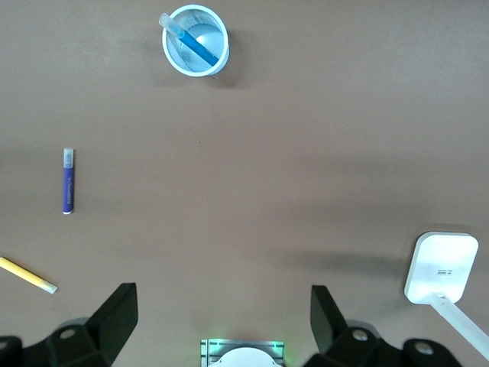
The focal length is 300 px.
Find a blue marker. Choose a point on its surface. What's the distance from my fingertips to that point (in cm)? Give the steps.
Where the fingertips would meet: pixel (226, 292), depth: about 16.4 cm
Blue marker: pixel (69, 176), depth: about 55.1 cm
Ahead = object depth - fingertip depth = 55.1 - 16.4 = 38.7 cm
Right of the fingertips: about -32.2 cm
Down from the fingertips: about -7.6 cm
Straight-line distance = sqrt(ahead^2 + right^2 + down^2) = sqrt(38.7^2 + (-32.2)^2 + (-7.6)^2) = 50.9 cm
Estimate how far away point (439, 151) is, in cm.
54.1
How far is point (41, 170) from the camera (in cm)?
55.7
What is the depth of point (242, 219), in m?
0.585
